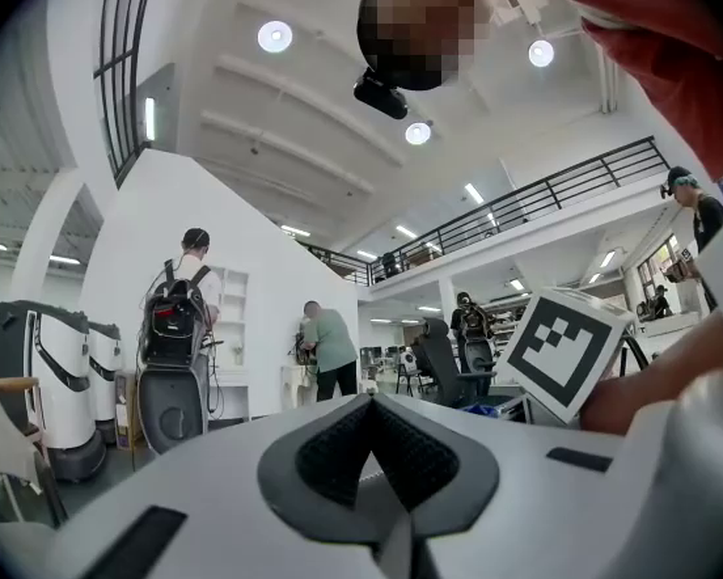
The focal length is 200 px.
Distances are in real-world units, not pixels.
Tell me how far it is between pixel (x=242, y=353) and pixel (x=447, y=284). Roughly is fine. They're about 369 cm apart.
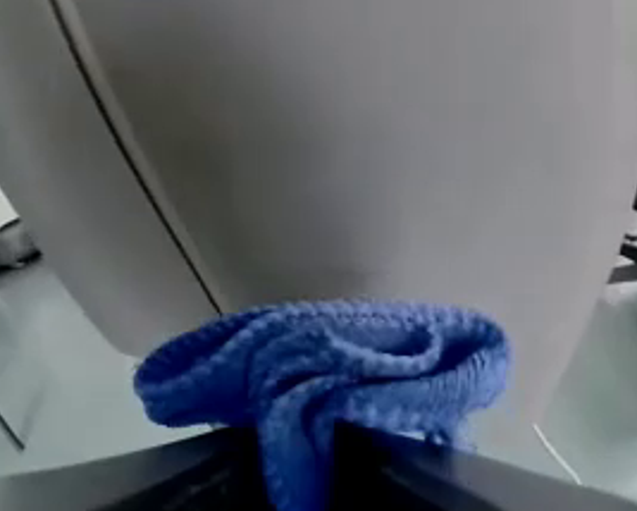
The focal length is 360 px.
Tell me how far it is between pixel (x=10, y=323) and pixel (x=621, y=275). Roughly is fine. They're about 207 cm apart.
